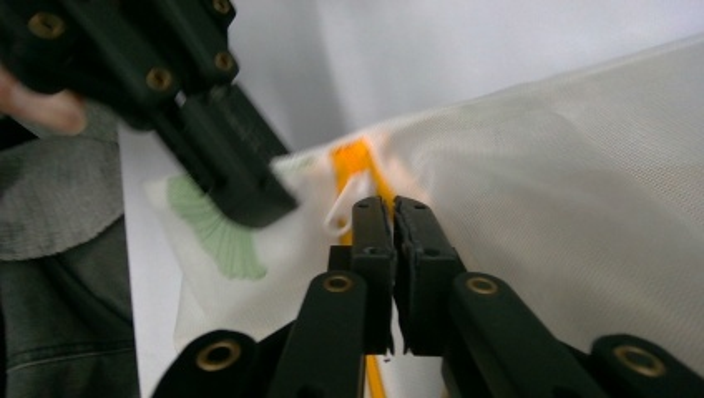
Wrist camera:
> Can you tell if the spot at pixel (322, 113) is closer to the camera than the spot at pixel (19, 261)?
yep
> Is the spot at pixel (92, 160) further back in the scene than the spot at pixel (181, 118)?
yep
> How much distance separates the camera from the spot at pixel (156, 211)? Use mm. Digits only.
173
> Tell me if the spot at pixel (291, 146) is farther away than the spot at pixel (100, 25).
yep
